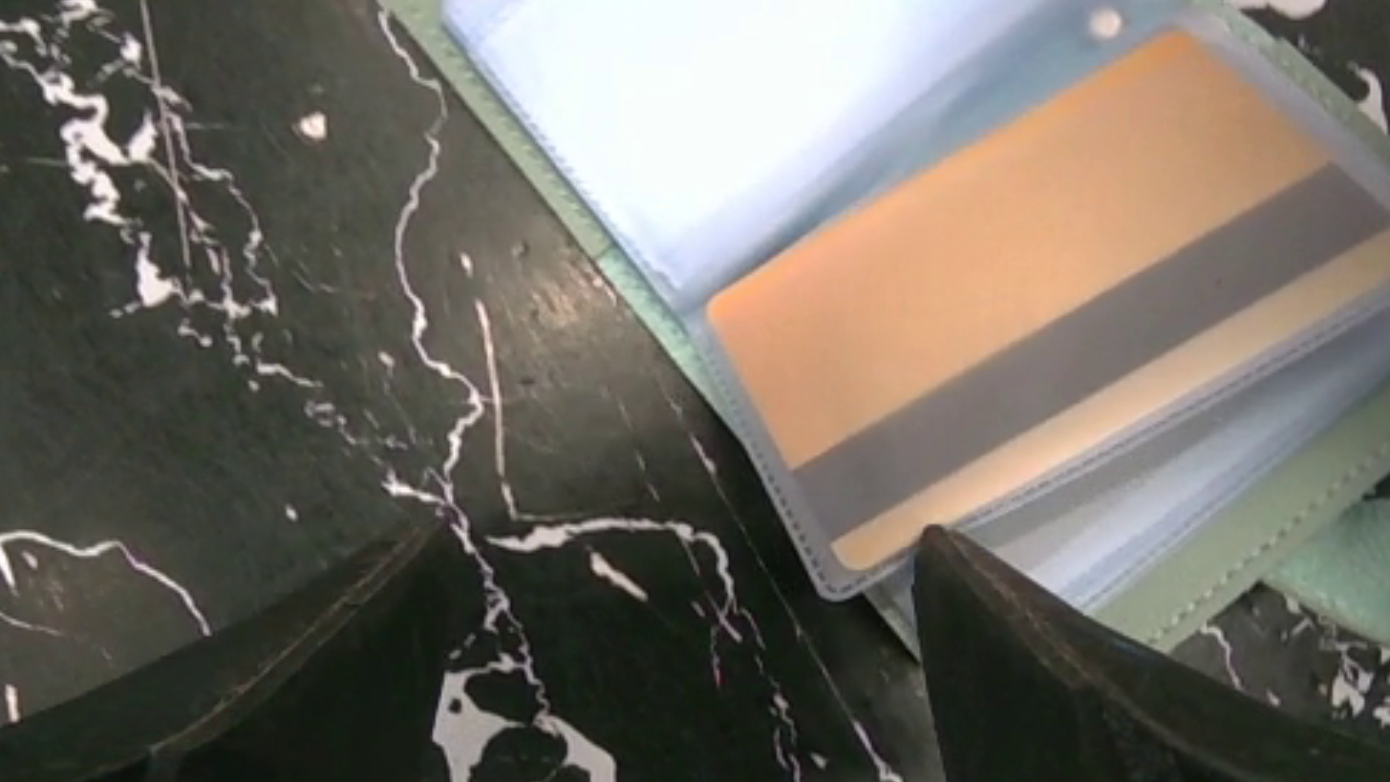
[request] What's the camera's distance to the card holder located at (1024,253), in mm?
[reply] ~163 millimetres
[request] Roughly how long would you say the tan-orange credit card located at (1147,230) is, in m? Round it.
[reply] ~0.09 metres
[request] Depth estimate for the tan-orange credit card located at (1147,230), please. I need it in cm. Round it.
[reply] ~16 centimetres
